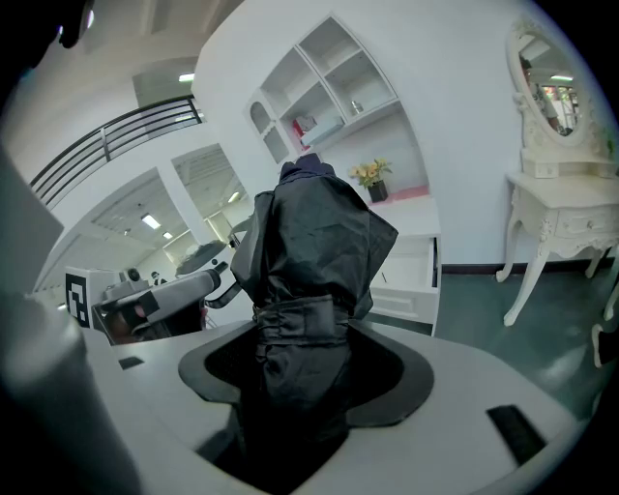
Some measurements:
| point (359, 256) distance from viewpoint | 10 centimeters |
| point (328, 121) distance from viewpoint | 62 centimeters |
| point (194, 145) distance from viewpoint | 150 centimeters |
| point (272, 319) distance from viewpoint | 8 centimeters |
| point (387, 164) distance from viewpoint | 66 centimeters |
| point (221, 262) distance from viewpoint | 114 centimeters |
